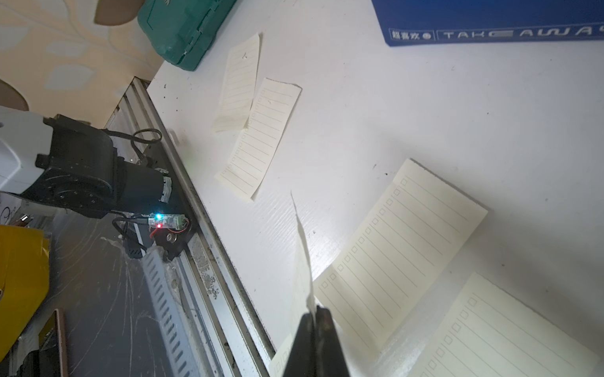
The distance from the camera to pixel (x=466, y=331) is 18.0 cm.
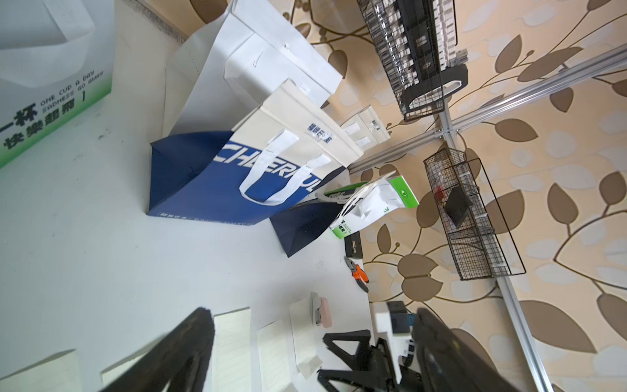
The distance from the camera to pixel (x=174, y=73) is 38.1 cm.
